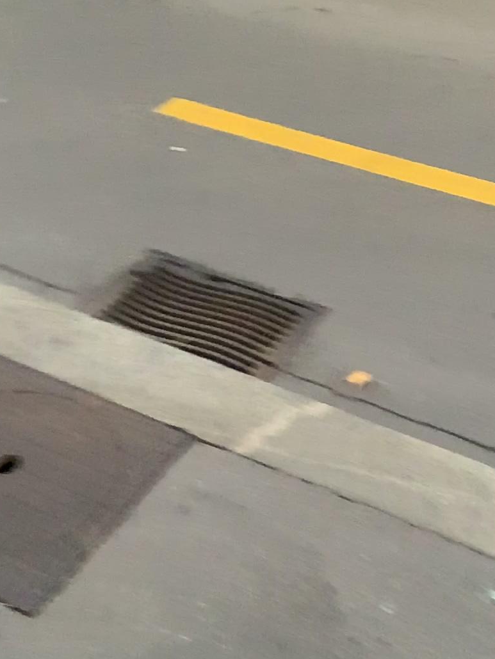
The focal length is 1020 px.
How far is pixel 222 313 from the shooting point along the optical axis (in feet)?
8.52

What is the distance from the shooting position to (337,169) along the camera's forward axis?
10.6ft

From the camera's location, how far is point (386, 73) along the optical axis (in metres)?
3.93

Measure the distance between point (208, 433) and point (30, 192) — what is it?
1263 millimetres

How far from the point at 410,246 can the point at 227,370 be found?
86 centimetres

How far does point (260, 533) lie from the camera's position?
6.05 ft

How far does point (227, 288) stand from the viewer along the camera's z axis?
8.82 ft

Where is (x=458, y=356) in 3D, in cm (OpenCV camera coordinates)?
(51, 6, 249)

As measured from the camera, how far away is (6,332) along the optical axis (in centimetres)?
230

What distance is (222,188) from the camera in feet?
10.2

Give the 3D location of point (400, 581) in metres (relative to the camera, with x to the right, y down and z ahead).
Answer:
(0.26, 0.43, 1.78)

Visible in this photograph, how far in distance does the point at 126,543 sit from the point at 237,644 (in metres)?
0.28

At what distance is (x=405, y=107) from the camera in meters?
3.69

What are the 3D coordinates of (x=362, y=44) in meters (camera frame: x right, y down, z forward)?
(0.47, -1.18, 4.16)

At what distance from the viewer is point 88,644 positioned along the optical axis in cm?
161
